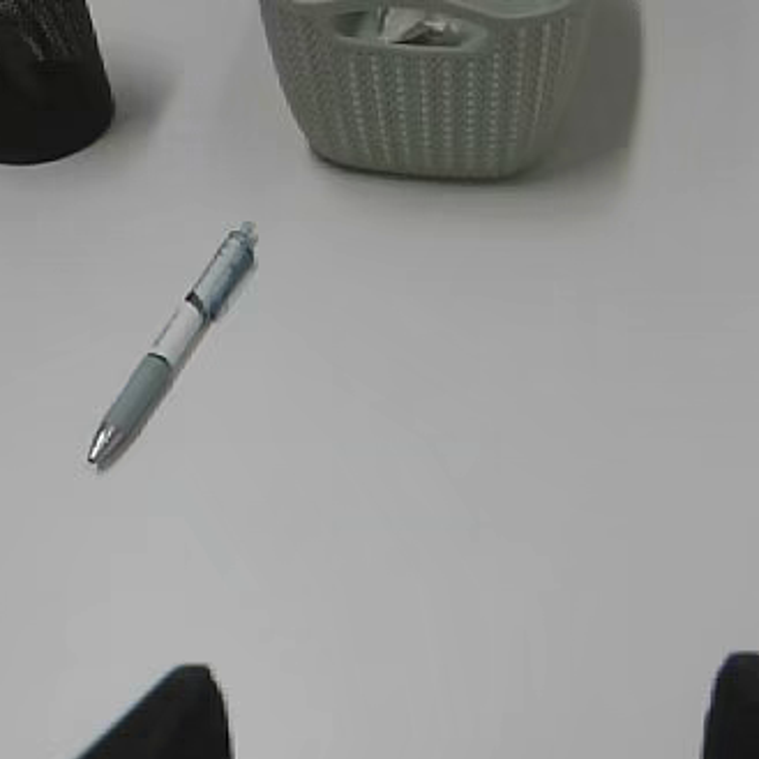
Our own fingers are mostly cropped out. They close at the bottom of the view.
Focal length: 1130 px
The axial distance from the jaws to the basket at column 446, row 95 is 42.4cm.
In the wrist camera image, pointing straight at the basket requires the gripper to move up.
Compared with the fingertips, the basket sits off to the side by 0.4cm left.
